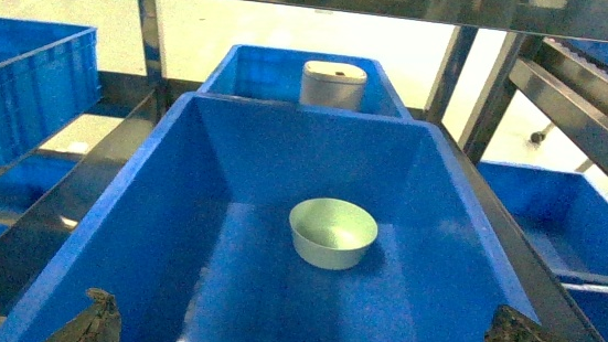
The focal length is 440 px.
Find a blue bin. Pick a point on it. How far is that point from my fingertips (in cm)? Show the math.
Where the fingertips would meet: at (305, 312), depth ≈ 10.1 cm
Blue bin: at (246, 337), depth ≈ 49.6 cm
Forward = object depth - fingertip depth = 49.6 - 10.1 = 39.5 cm
Right of the fingertips ≈ -3.1 cm
Down from the fingertips ≈ 11.7 cm
Straight-line distance = √(forward² + right² + down²) = √(39.5² + (-3.1)² + 11.7²) = 41.3 cm
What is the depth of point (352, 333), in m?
0.513
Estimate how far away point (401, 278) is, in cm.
59.8
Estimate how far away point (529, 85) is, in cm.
84.0
